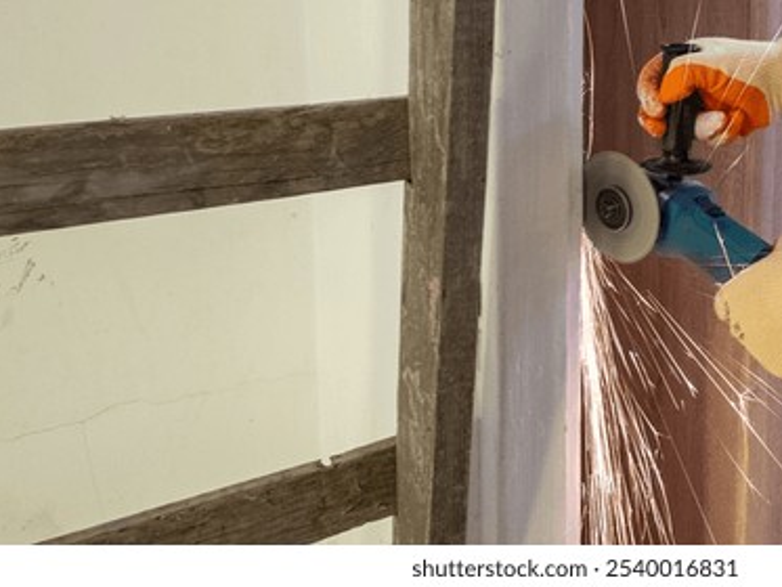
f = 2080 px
the grinder cutting disc z distance from camera (metres): 2.19
the hand grip on grinder z distance from camera (metres): 2.14
the safety glove at (728,87) z distance from camera (metres): 2.19
